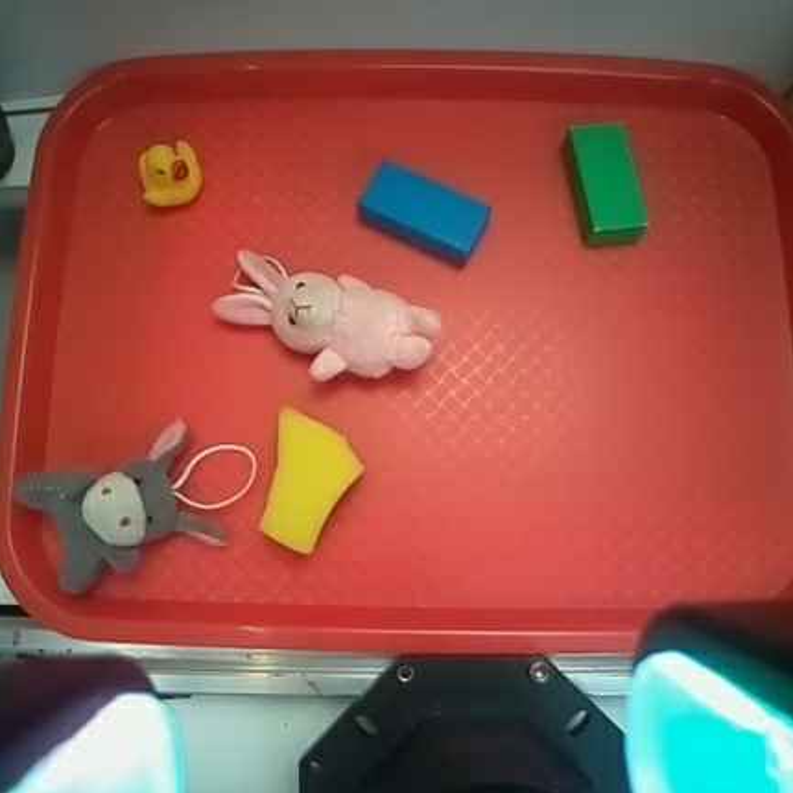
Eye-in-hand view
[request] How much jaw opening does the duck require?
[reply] roughly 3.2 cm
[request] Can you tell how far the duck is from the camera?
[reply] roughly 29.2 cm
